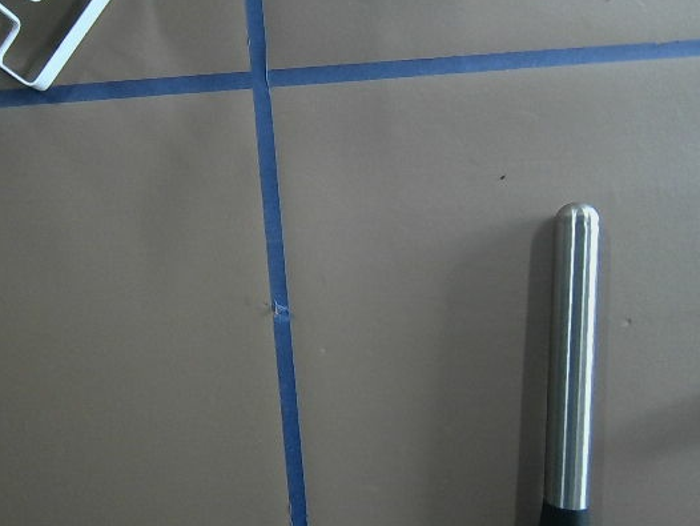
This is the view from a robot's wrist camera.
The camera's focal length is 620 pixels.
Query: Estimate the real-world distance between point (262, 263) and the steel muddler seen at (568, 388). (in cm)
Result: 18.9
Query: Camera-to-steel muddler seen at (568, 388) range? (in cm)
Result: 35.4
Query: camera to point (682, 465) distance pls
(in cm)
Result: 38.0
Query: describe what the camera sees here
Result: A flat brownish-grey surface is divided by strips of blue tape that cross near the top. A shiny metal rod with a rounded end and a dark section at the bottom lies on the right side. Part of a white bent frame pokes in at the top left corner.
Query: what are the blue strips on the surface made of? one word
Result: Tape
